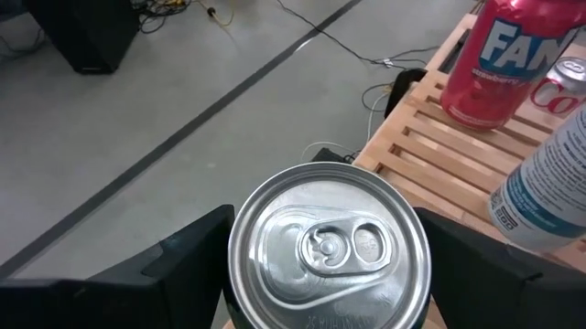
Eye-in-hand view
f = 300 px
(1) Please find the distance between the red Fanta can at x=526, y=30 and the gripper's fingertips. (in mm) Answer in JSON.
Solution: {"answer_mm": 203}
(2) Is the tall white canned beverage at x=537, y=201 sitting left or right of the fingertips? Answer in JSON.
Solution: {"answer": "right"}
(3) How far are you from the lid at x=328, y=254? Measure from the fingertips. (in mm) Answer in JSON.
Solution: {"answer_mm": 30}
(4) How far is it, along the gripper's heading, from the fingertips to the tall white canned beverage at x=537, y=201 in mm? Answer in JSON.
Solution: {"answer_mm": 66}
